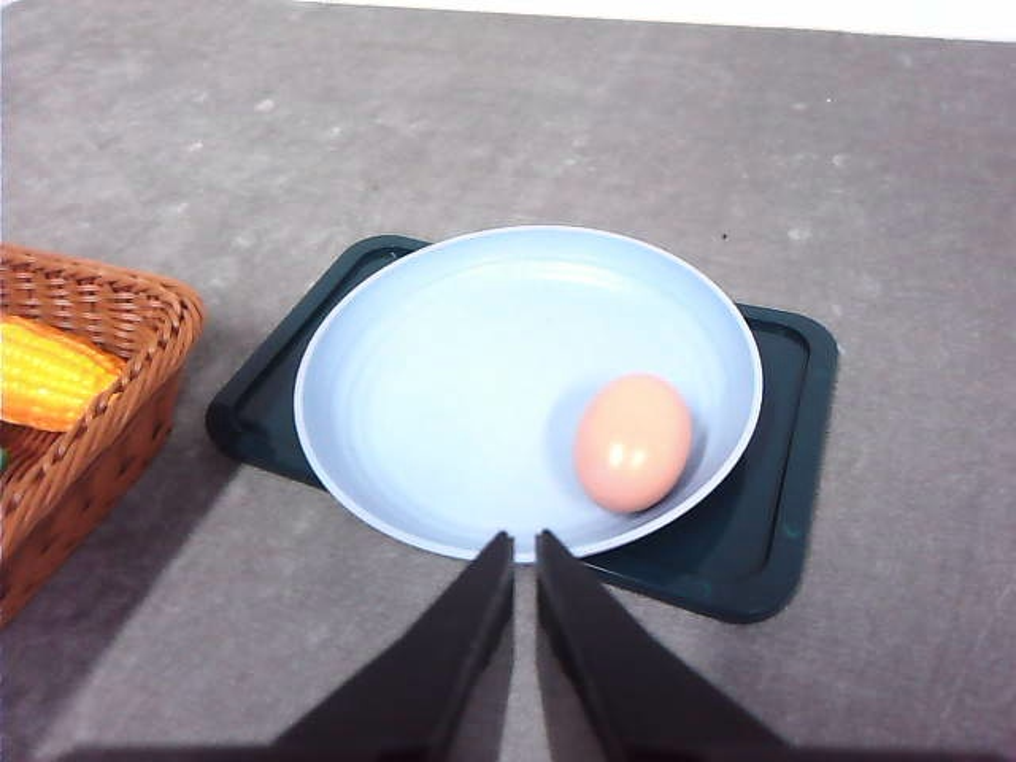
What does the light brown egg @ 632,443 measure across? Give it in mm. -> Approx. 43 millimetres.
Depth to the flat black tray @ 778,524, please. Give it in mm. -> Approx. 275 millimetres.
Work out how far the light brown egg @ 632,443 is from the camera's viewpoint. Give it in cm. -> Approx. 26.4 centimetres.
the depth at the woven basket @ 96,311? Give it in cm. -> Approx. 33.2 centimetres.
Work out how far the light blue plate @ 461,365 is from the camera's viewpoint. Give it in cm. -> Approx. 34.4 centimetres.
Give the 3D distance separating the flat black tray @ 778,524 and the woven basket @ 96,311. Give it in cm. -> Approx. 31.1 centimetres.
